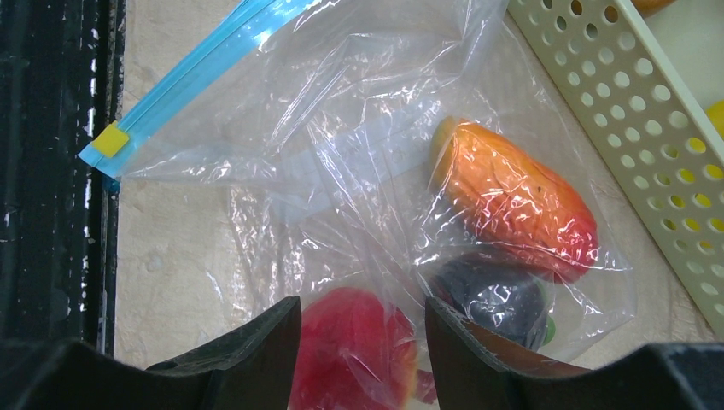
> For a two-finger grasp, how wide is the orange-red fruit at pixel (523, 211) (centimetres)? No need to be exact. Say it as you would aloud.
five centimetres
> How far do you reckon the zipper strip at pixel (257, 17) is from the orange-red fruit at pixel (523, 211) (centimetres)? No need to be exact. Say it as you would aloud.
sixteen centimetres
> How long is the orange-red fruit at pixel (523, 211) physically (centimetres)? No need to be exact. Say it as you would aloud.
eleven centimetres
> Would you say the basket at pixel (655, 137) or the zipper strip at pixel (257, 17) is farther from the camera?
the basket
> If I'm looking through this camera, how far away is the orange-red fruit at pixel (523, 211) (centimetres)? No need to be exact. Say it as you would aloud.
nineteen centimetres
